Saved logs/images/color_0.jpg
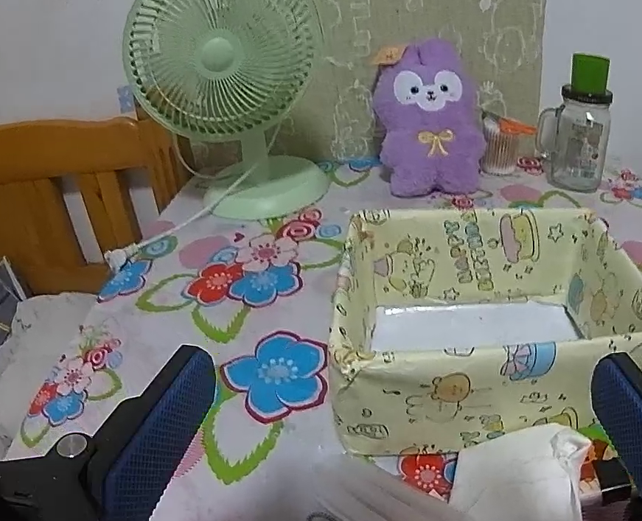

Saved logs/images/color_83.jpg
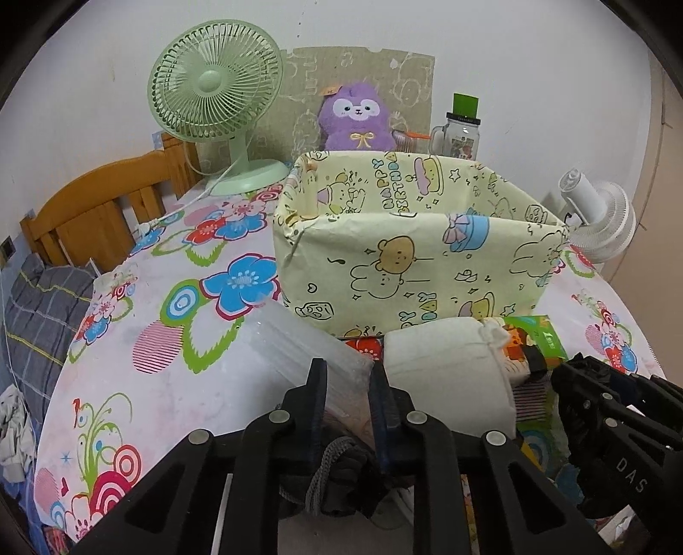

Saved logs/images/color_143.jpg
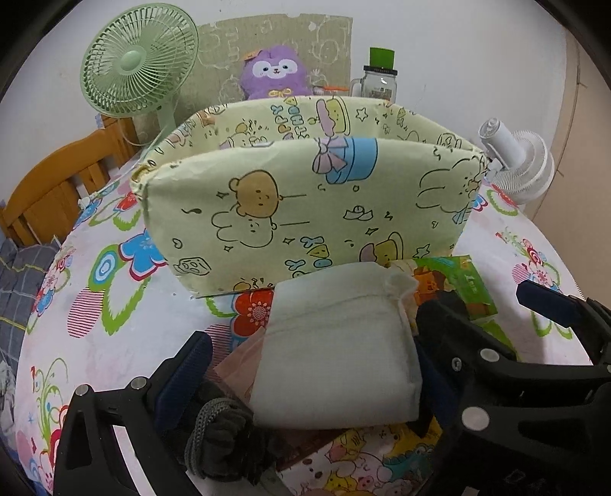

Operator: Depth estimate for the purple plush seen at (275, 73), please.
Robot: 337mm
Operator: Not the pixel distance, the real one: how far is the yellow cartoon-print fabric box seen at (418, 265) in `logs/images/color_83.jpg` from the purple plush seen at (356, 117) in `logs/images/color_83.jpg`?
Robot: 417mm
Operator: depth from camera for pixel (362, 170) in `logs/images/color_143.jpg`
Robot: 95mm
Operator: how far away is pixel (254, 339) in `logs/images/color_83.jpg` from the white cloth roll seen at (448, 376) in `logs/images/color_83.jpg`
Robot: 138mm
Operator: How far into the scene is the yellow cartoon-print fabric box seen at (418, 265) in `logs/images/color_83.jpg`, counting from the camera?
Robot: 138mm
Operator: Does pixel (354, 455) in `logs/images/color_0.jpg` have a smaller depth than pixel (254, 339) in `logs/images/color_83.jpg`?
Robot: no
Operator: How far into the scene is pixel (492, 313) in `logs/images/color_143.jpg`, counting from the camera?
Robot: 115mm
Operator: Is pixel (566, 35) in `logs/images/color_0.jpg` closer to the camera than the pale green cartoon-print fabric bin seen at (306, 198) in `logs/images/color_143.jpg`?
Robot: no
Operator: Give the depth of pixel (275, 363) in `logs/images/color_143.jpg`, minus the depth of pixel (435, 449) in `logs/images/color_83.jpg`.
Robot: 40mm
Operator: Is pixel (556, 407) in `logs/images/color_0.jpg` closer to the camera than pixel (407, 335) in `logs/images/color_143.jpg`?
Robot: no
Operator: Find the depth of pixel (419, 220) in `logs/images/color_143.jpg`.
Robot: 126mm
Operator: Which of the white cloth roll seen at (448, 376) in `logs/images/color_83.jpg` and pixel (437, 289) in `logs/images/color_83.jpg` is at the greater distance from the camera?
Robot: pixel (437, 289) in `logs/images/color_83.jpg`
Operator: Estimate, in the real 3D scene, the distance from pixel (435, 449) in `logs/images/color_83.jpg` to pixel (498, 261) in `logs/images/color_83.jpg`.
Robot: 124mm
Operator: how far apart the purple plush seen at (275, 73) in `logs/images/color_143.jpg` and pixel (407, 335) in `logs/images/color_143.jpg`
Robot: 485mm
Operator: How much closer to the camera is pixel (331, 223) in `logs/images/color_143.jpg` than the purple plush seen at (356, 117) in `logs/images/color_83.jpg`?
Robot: 315mm
